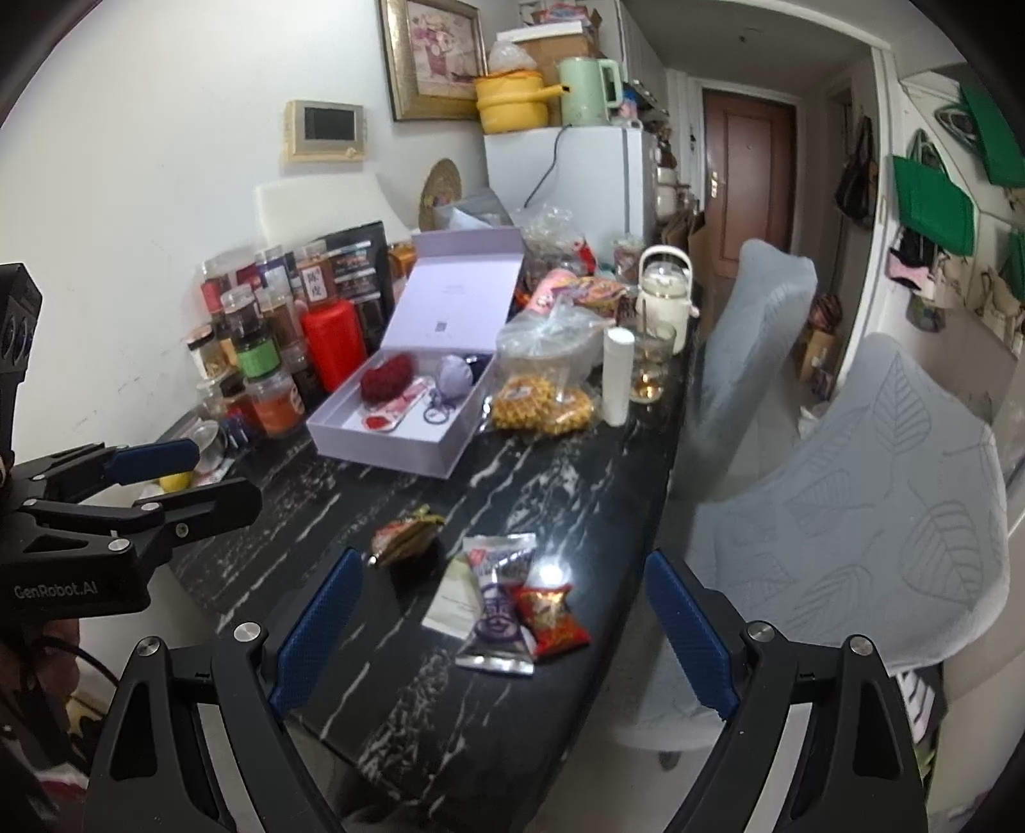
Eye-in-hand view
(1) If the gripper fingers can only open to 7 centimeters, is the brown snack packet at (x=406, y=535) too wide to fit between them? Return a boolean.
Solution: false
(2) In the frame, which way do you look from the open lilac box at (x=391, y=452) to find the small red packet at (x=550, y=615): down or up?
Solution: down
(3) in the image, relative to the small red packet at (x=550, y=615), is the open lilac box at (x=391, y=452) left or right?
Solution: left
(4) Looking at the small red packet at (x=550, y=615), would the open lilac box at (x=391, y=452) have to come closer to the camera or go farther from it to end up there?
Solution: closer
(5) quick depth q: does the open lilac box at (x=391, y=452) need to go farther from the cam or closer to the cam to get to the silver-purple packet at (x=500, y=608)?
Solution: closer
